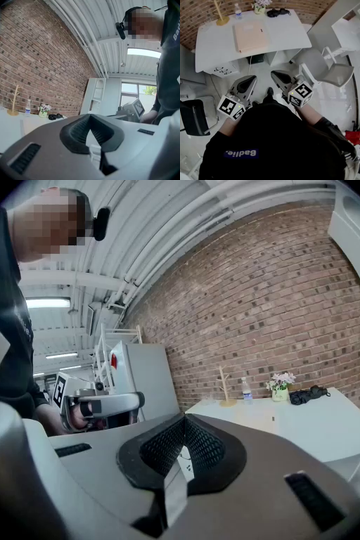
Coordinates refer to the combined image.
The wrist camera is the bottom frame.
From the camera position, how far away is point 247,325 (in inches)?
29.41

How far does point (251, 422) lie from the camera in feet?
1.601

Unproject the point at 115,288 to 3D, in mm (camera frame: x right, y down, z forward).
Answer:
(-1044, -1144, 1357)

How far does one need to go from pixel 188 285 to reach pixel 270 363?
115.5 centimetres

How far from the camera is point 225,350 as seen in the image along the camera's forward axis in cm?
90.2

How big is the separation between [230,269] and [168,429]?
1.216 metres

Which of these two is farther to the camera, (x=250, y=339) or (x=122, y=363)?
(x=122, y=363)

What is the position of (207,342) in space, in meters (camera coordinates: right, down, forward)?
(0.267, -0.178, 1.017)

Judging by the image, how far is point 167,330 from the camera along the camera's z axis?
1.368 m

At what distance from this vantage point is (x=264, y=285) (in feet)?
1.945

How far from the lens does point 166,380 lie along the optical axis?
1243mm

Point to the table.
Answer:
(326, 430)

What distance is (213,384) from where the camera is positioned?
1.021 metres

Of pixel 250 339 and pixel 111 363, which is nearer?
pixel 250 339

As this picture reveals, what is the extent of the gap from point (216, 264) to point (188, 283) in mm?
370

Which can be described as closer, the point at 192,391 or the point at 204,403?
the point at 204,403

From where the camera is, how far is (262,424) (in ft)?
1.420

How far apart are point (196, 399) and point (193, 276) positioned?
4.686ft
